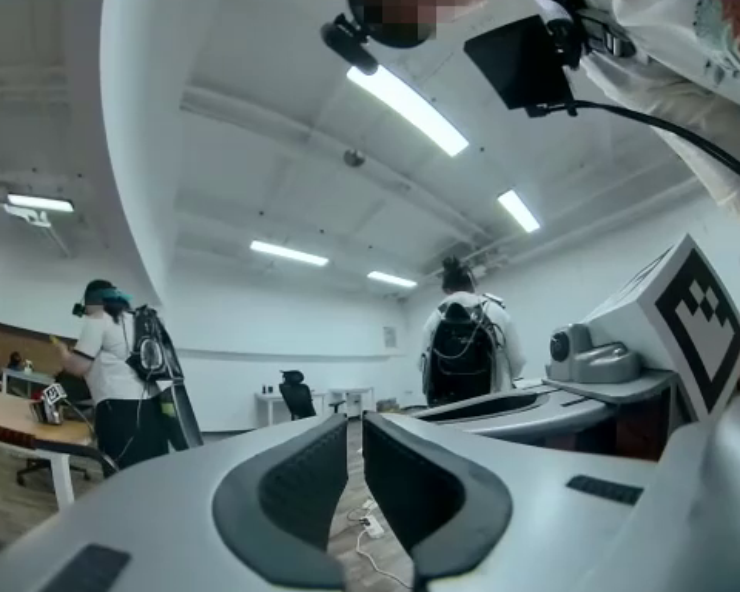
Q: Depth of the point at 392,173 from the viewer? Tell me briefly.
A: The depth at the point at 392,173 is 10.5 feet.
Q: For this image, determine the depth of the point at 282,262. Use a full sentence.
A: From the look of it, the point at 282,262 is 15.5 feet from the camera.
Q: Verify: the point at 258,255 has smaller depth from the camera than the point at 299,215.
A: no
Q: How far apart are the point at 222,387 and the point at 218,127 in real space, point to point? Use a full sentence.
A: The straight-line distance between the point at 222,387 and the point at 218,127 is 13.3 feet.
Q: Checking: how far is the point at 264,319 from my camera right now? Use a full sentence.
A: Looking through the camera, the point at 264,319 is about 14.0 feet away.
Q: Camera distance of the point at 222,387? Use a full sentence.
A: The photo places the point at 222,387 at a depth of 11.6 feet.
Q: Based on this photo, what's the distance between the point at 282,262 and the point at 299,215? Use a full sentence.
A: The segment joining the point at 282,262 and the point at 299,215 has a length of 4.4 feet.
